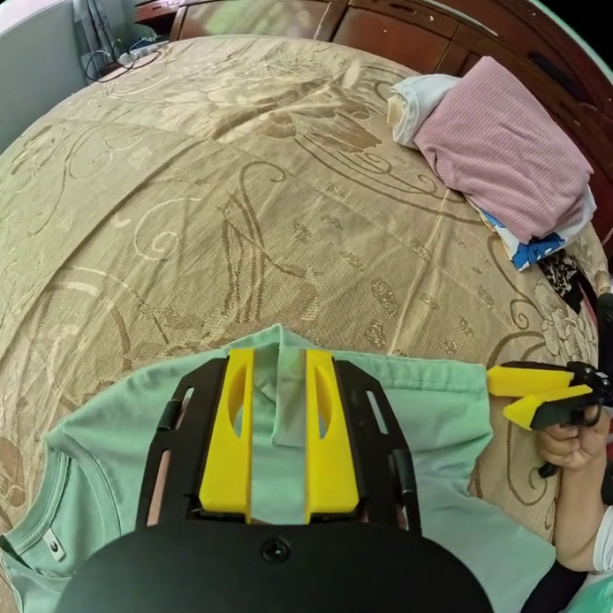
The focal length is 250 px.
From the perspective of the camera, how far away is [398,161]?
366mm

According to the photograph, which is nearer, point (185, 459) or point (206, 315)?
point (185, 459)

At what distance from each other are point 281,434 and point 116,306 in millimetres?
180

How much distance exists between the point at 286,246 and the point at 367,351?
4.86 inches

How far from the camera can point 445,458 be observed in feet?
0.540

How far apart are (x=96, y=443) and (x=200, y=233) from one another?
210mm

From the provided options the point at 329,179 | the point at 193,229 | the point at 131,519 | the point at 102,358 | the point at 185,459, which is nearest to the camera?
the point at 185,459

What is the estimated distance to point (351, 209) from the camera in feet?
0.933

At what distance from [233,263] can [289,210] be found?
9.1cm

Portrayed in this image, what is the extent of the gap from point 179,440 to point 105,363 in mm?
157

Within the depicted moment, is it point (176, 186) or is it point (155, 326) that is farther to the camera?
point (176, 186)

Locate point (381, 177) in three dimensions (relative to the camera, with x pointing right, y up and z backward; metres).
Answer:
(0.108, 0.187, -0.332)

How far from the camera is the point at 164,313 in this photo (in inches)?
7.40

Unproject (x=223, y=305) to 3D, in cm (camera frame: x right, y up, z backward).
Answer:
(-6.9, 0.2, -20.1)

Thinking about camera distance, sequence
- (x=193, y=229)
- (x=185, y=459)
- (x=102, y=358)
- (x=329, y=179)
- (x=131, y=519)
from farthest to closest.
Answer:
1. (x=329, y=179)
2. (x=193, y=229)
3. (x=102, y=358)
4. (x=131, y=519)
5. (x=185, y=459)

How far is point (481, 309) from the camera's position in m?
0.264

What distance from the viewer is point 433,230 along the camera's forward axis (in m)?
0.304

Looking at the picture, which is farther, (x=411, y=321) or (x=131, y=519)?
(x=411, y=321)

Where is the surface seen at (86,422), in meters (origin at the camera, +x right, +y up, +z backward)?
(-0.171, -0.082, -0.128)

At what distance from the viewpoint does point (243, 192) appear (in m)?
0.262

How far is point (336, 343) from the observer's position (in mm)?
207

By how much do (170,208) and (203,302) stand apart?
0.408 feet

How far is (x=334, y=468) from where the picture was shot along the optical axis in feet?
0.210
